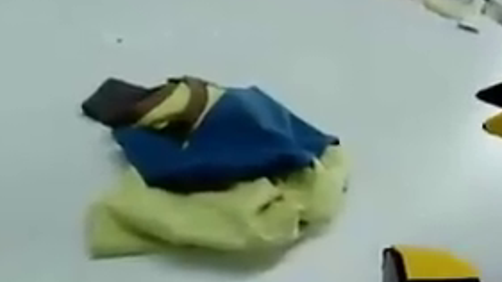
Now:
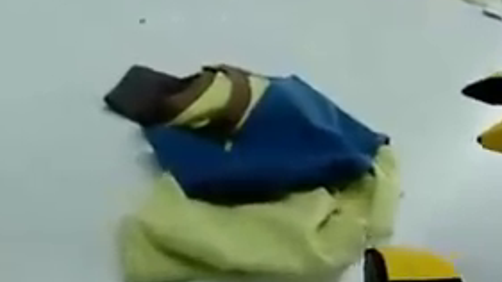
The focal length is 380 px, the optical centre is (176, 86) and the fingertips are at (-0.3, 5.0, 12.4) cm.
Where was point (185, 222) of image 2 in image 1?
[144, 206]
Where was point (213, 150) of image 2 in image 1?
[172, 147]
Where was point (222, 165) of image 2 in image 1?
[179, 159]
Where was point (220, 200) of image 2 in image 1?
[177, 189]
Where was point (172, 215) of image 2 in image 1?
[134, 200]
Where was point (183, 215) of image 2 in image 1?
[143, 200]
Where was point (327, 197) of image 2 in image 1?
[269, 186]
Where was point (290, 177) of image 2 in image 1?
[238, 169]
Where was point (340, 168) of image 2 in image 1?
[284, 162]
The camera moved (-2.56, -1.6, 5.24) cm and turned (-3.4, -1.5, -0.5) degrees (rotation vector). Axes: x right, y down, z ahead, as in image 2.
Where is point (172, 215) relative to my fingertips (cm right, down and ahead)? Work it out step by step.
Match in image 1: (134, 200)
Lens distortion: small
Corrected for the turn = (134, 200) rotated by (3.4, 1.5, 0.5) degrees = (144, 175)
Disparity in y = 175 - 215 = -40 px
Pixels from centre = 175 - 86 = 89 px
Depth = (focal length * move down - pixels from centre * move ahead) / disparity = (380 * (-1.6) - 89 * 5.24) / (-40) = (-608 - 466.36) / (-40) = -1074.36 / (-40) = 26.9 cm
Right of the camera ≈ -0.3 cm
Down from the camera ≈ 9.4 cm
From the fingertips = (right, down, depth) - fingertips = (-0.3, 9.4, 26.9) - (-0.3, 5.0, 12.4) = (0.0, 4.4, 14.5) cm
Is that point where the fingertips would close? no
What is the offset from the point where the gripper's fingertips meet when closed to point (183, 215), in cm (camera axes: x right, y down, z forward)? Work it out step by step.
Match in image 1: (143, 200)
Lens distortion: small
Corrected for the turn = (143, 200) rotated by (3.4, 1.5, 0.5) degrees = (153, 175)
Disparity in y = 175 - 215 = -40 px
Pixels from centre = 175 - 86 = 89 px
Depth = (focal length * move down - pixels from centre * move ahead) / disparity = (380 * (-1.6) - 89 * 5.24) / (-40) = (-608 - 466.36) / (-40) = -1074.36 / (-40) = 26.9 cm
Right of the camera ≈ 0.5 cm
Down from the camera ≈ 9.4 cm
From the fingertips = (right, down, depth) - fingertips = (0.5, 9.4, 26.9) - (-0.3, 5.0, 12.4) = (0.8, 4.4, 14.5) cm
Is that point where the fingertips would close? no
